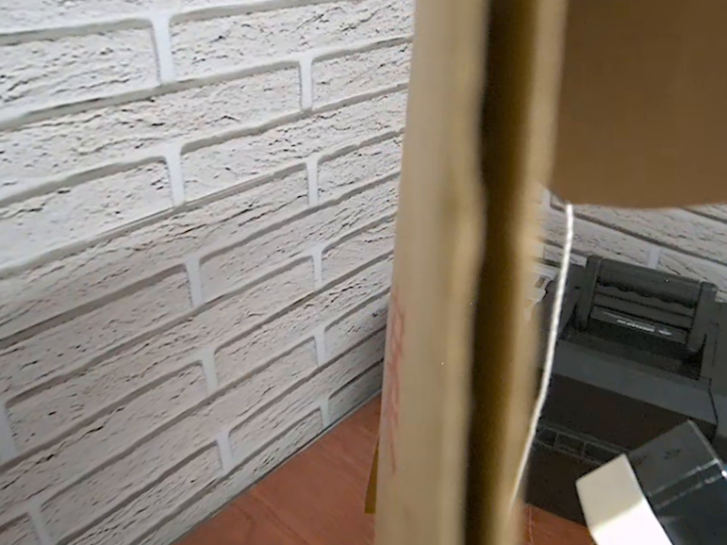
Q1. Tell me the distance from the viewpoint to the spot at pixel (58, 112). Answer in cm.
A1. 45.3 centimeters

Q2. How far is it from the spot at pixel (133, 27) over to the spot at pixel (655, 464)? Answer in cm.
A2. 43.3 centimeters

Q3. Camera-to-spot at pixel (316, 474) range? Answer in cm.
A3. 69.6 centimeters

